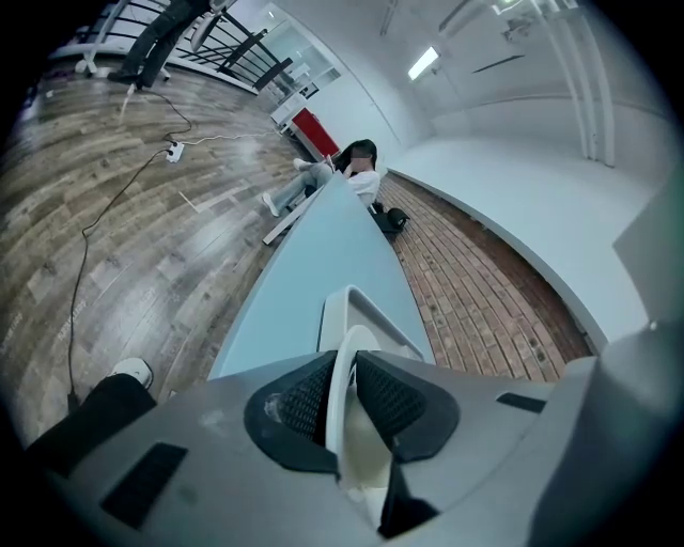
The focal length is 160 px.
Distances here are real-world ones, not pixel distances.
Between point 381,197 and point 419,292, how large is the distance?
213.4 cm

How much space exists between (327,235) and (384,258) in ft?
1.54

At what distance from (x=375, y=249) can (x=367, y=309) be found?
44.5 cm

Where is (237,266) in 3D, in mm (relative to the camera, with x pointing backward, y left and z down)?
(-899, 669, -33)

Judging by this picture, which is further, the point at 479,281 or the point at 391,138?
the point at 391,138

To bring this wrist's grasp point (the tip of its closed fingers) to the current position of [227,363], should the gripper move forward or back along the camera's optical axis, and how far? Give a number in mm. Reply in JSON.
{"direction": "back", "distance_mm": 34}

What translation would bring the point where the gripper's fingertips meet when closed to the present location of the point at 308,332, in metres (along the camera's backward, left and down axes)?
(-0.032, 0.042, 0.003)

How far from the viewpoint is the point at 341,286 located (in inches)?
9.40

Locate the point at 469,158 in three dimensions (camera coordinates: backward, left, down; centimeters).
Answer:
(-142.2, -150.0, -137.0)

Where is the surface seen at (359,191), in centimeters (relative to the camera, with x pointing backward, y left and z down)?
(-114.0, -10.8, -60.4)

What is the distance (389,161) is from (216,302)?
178.56 inches

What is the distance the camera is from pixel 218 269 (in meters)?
0.78

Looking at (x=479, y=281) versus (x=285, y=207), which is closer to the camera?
(x=479, y=281)

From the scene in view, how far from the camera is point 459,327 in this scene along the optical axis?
2.289ft

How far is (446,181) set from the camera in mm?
1410

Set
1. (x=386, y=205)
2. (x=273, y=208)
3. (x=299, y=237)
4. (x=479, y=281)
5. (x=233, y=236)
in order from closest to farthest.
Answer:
(x=299, y=237) < (x=479, y=281) < (x=233, y=236) < (x=273, y=208) < (x=386, y=205)

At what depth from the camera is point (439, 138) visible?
8.835ft

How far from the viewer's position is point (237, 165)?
124.1 cm

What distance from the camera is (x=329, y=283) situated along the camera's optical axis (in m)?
0.21

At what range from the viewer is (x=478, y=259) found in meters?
0.85

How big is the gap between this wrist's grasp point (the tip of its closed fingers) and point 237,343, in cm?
8.0

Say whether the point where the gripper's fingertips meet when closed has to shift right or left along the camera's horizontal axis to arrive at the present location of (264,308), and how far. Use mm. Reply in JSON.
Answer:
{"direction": "left", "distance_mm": 71}

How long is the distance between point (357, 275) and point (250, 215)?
4.124 feet

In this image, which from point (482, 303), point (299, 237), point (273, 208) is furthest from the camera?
point (273, 208)

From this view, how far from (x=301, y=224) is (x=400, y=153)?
4.63 m

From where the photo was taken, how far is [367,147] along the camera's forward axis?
3.550ft

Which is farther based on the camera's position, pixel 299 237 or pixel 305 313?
pixel 299 237
